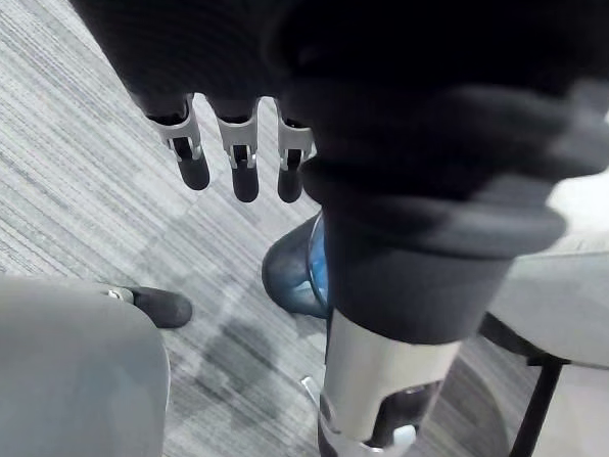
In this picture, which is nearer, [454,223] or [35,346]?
[454,223]

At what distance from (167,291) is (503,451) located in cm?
95.7

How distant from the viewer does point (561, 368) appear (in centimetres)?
90.1

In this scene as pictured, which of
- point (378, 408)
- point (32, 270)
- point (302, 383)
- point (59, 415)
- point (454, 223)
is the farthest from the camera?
point (302, 383)

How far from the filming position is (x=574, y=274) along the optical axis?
47.0 centimetres

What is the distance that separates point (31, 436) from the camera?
0.391 feet

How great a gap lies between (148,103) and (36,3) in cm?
72.5

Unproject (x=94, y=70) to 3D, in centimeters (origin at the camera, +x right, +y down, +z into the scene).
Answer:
(-37.8, -28.4, 56.4)

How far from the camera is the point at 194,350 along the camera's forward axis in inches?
21.72

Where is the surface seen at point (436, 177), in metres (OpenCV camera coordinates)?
(0.020, -0.008, 0.046)

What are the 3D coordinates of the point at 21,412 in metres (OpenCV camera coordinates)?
(-0.115, 0.075, 0.121)

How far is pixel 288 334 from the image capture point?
0.630m

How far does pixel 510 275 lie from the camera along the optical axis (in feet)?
1.801

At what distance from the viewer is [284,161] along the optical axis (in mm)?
130

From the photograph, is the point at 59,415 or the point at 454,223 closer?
the point at 454,223

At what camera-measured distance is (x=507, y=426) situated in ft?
2.699

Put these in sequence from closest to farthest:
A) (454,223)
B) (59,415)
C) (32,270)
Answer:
1. (454,223)
2. (59,415)
3. (32,270)

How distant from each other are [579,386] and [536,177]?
1155mm

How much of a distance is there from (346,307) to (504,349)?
1.027 meters

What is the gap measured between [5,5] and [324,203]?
788 millimetres

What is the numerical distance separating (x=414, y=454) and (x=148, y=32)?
87.1cm

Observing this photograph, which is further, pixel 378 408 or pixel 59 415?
pixel 59 415

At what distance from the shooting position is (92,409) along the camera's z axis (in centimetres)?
14.8
